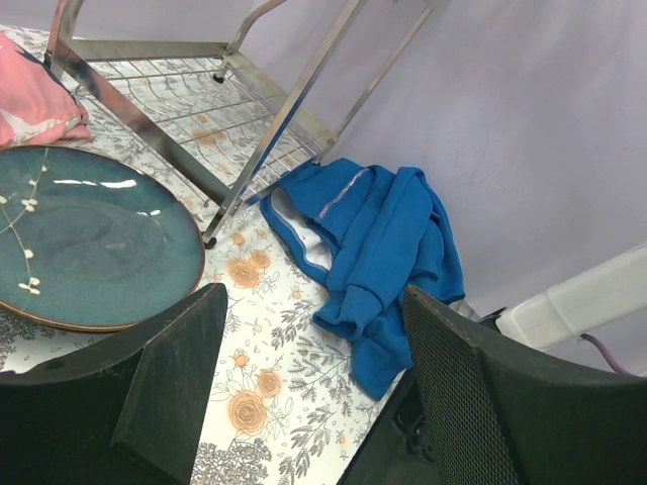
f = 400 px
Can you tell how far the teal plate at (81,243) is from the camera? 14.3 inches.
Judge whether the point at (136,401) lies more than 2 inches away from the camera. Yes.
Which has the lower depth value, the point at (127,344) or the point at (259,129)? The point at (127,344).
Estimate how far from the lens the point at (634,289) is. 14.9 inches.
